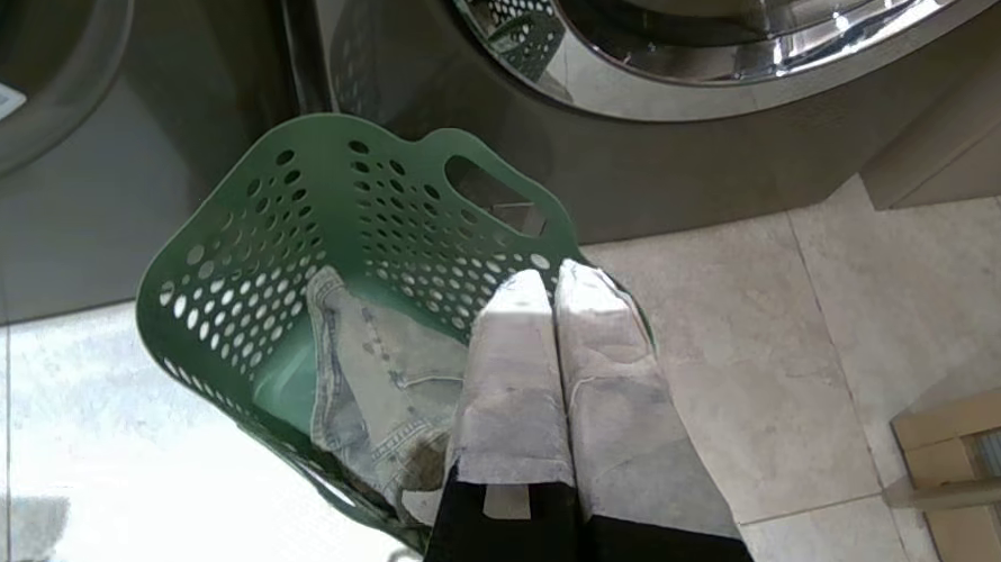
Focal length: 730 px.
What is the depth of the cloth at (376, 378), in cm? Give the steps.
Physical span ≈ 17.0 cm
Edges: (333, 455), (411, 319)
Apparent span = sqrt((411 - 333)^2 + (455 - 319)^2) = 157 px
Distance = focal length * physical span / apparent span = 730 * 17.0 / 157 = 79.0 cm
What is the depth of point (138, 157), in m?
0.63
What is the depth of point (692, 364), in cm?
92.0
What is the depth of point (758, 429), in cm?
89.7
